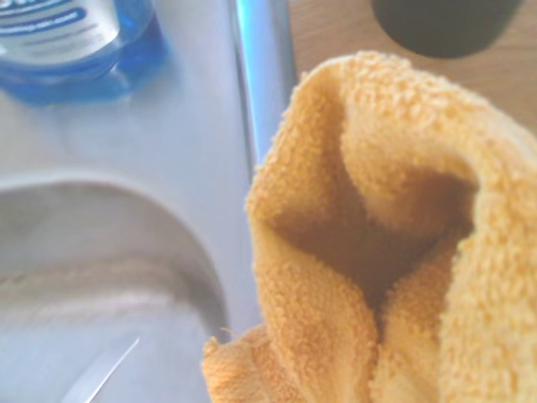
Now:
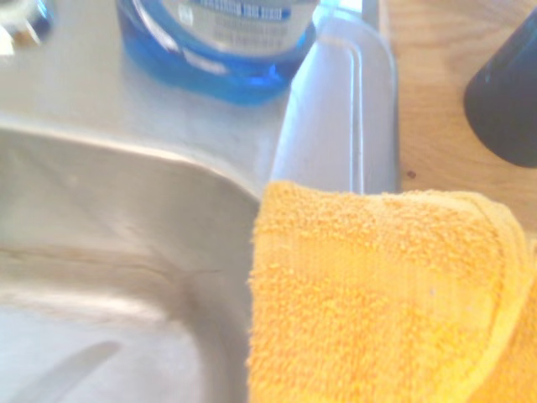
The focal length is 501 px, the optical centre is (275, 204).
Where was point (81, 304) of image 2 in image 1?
[96, 304]
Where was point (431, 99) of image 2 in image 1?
[331, 13]
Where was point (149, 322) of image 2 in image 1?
[160, 305]
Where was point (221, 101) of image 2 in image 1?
[96, 103]
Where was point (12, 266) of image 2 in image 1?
[25, 288]
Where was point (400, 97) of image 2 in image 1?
[293, 25]
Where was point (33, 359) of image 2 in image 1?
[72, 362]
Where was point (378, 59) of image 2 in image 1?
out of view
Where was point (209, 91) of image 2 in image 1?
[78, 99]
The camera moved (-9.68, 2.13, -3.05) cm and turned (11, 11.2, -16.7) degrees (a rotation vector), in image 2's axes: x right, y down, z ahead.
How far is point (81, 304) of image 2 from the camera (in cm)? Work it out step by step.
Match in image 1: (96, 304)
Lens distortion: small
With the camera's turn undone = (96, 304) rotated by (-11, -11.2, 16.7) degrees = (-77, 343)
Parallax in x = -77 − 81 = -158 px
Pixels from centre = -77 − 275 = -352 px
Depth = (focal length × move right − pixels from centre × move ahead) / parallax = (501 × (-9.68) − (-352) × (-3.05)) / (-158) = (-4849.68 − 1073.6) / (-158) = -5923.28 / (-158) = 37.5 cm
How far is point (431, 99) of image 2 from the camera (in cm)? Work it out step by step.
Match in image 1: (331, 13)
Lens distortion: small
With the camera's turn undone = (331, 13) rotated by (-11, -11.2, 16.7) degrees = (269, 126)
Parallax in x = 269 − 431 = -162 px
Pixels from centre = 269 − 275 = -6 px
Depth = (focal length × move right − pixels from centre × move ahead) / parallax = (501 × (-9.68) − (-6) × (-3.05)) / (-162) = (-4849.68 − 18.3) / (-162) = -4867.98 / (-162) = 30.0 cm
